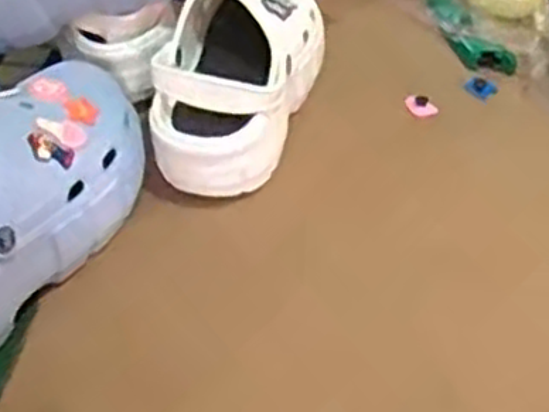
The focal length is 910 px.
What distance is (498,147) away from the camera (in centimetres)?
72.0

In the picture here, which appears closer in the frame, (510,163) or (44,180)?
(44,180)

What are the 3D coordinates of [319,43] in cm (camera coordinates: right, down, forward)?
(3.6, -13.3, 73.4)

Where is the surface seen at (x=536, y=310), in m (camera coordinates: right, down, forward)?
(0.158, 0.062, 0.552)

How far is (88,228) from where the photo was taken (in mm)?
613

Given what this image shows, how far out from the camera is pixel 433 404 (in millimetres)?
546

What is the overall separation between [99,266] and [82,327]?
53 mm

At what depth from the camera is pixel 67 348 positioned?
1.892ft

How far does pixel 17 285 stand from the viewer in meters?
0.569

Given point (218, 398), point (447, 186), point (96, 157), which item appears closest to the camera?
point (218, 398)

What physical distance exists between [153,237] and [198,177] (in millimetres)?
52

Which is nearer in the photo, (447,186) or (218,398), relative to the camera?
(218,398)

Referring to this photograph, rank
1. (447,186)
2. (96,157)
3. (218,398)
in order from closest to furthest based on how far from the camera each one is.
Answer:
(218,398)
(96,157)
(447,186)

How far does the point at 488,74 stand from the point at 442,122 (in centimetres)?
6.2

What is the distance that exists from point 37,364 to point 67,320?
33 millimetres

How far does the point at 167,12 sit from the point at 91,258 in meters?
0.195

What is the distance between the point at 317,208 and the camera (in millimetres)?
666

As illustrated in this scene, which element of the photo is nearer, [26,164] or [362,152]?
[26,164]

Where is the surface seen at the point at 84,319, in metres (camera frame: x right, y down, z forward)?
(-0.119, 0.070, 0.591)

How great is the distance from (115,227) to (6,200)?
9.3 centimetres

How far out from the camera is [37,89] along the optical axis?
2.034 ft

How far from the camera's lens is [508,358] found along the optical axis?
1.807 feet

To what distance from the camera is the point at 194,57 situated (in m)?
0.724
